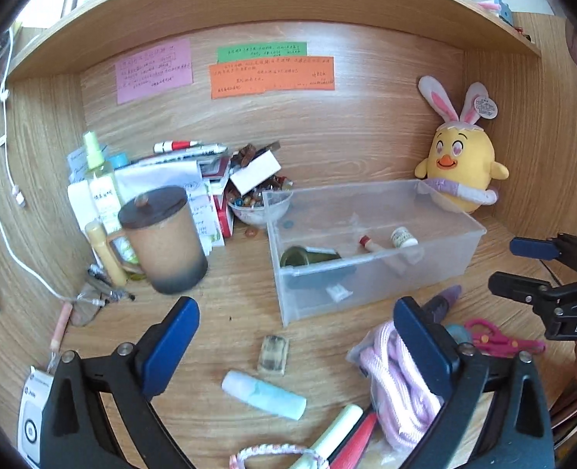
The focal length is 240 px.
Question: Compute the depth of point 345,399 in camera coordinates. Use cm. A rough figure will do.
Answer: It's roughly 16 centimetres from the lens.

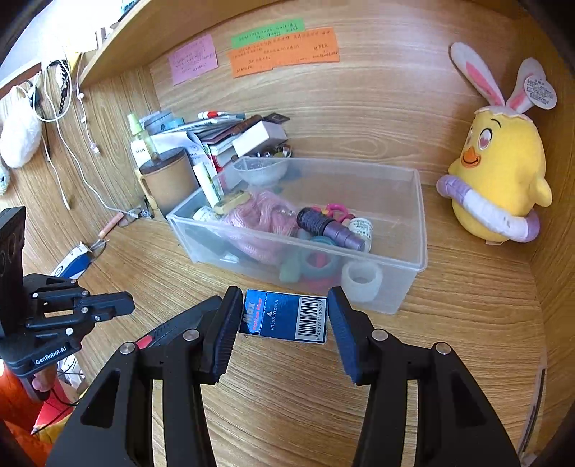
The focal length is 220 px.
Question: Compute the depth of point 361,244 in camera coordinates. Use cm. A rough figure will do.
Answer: It's roughly 20 centimetres from the lens.

